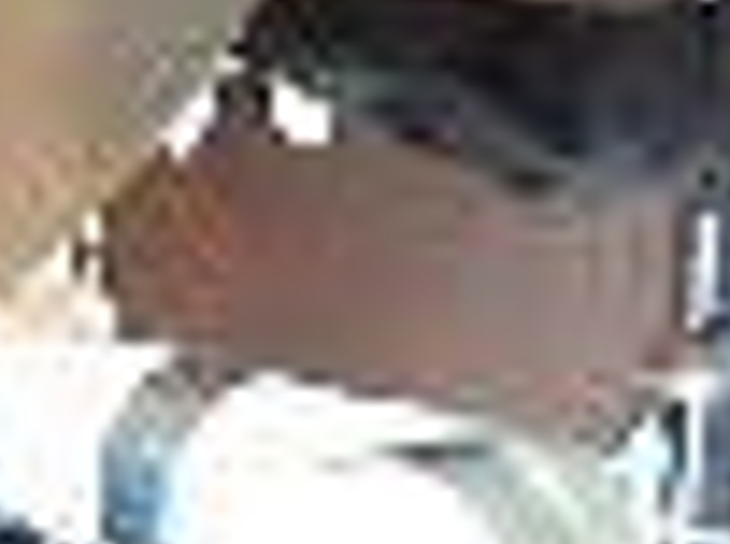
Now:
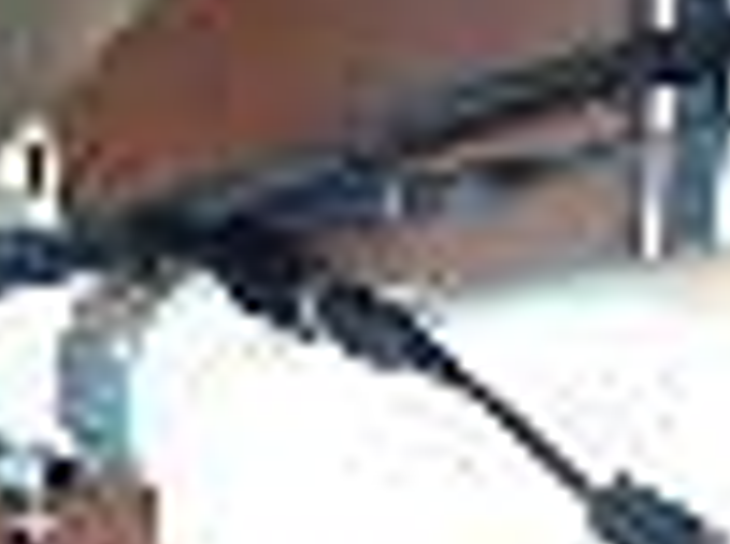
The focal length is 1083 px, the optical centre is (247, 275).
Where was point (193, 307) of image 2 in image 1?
[235, 414]
